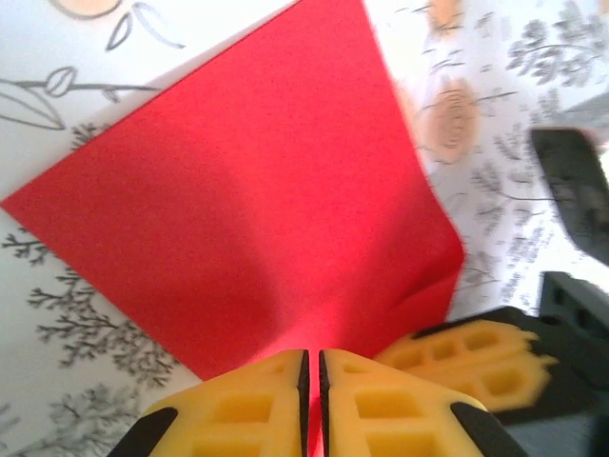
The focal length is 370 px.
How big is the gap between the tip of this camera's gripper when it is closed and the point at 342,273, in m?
0.030

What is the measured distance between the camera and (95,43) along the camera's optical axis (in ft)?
0.218

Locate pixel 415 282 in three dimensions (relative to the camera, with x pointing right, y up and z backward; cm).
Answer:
(3.9, -1.9, -13.4)

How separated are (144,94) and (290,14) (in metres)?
0.040

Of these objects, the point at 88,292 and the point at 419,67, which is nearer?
the point at 88,292

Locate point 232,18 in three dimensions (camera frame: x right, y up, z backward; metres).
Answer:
(-0.016, 0.046, -0.080)

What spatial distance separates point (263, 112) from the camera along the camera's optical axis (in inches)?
3.47

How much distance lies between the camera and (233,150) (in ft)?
0.280

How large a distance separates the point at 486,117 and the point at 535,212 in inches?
2.85

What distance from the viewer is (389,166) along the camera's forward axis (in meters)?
0.117

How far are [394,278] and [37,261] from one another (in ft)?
0.328

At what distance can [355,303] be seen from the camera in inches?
4.68

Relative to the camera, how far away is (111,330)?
78mm

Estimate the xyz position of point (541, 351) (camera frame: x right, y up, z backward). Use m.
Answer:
(0.065, -0.034, -0.102)

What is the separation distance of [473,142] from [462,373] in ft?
0.284

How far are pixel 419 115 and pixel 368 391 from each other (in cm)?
9.0

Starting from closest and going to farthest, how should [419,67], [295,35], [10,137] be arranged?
1. [10,137]
2. [295,35]
3. [419,67]

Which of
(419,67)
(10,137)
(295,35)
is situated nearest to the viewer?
(10,137)

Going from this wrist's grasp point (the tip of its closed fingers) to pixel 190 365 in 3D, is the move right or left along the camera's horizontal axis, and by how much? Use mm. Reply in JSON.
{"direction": "left", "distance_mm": 30}

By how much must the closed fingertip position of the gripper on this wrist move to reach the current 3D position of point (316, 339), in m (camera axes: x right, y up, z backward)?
(0.001, 0.001, -0.019)

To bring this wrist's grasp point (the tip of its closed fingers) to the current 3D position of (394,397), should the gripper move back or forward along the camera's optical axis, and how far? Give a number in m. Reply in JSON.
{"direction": "back", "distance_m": 0.024}

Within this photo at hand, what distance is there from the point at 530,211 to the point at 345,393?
16.3 cm

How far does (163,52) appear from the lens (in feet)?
0.241

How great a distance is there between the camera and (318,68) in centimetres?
9.5

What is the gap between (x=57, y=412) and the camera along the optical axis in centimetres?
7.5

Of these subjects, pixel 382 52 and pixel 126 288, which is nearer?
pixel 126 288

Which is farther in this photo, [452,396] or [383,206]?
[383,206]
